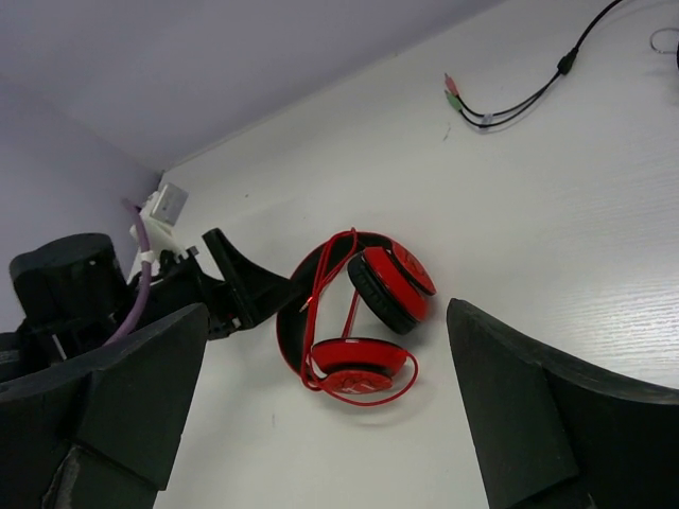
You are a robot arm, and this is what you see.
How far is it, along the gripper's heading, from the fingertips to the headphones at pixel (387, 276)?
Approximately 0.136 m.
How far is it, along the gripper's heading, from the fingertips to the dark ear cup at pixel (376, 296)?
Approximately 0.125 m.
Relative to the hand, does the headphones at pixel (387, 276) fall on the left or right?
It's right for the headphones at pixel (387, 276).
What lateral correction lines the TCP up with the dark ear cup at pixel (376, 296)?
For the dark ear cup at pixel (376, 296): 0.035 m right.
